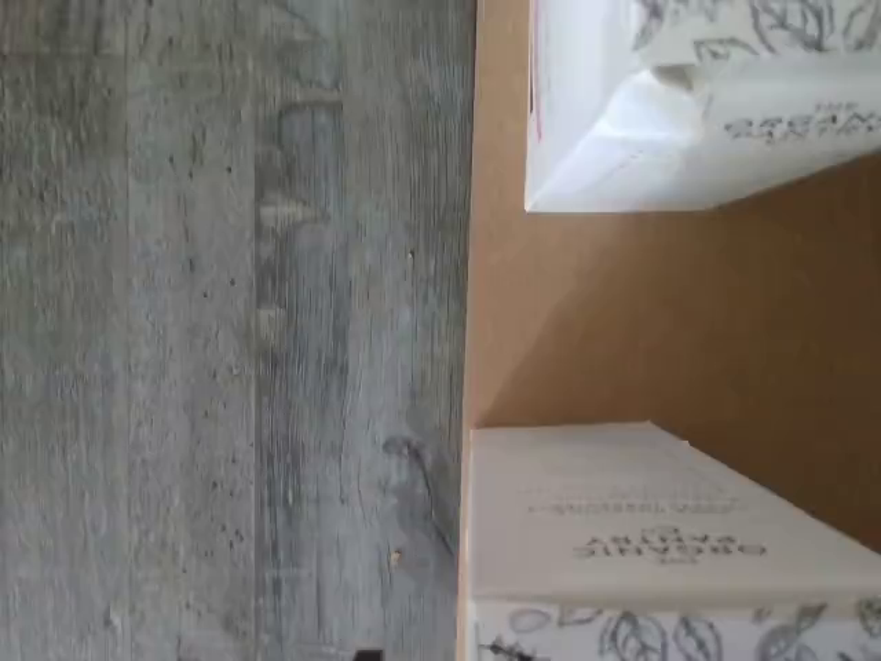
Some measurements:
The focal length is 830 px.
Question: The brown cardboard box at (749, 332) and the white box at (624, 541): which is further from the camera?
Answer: brown cardboard box

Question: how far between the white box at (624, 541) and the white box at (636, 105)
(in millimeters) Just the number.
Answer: 71

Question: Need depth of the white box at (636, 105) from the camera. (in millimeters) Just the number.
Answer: 130

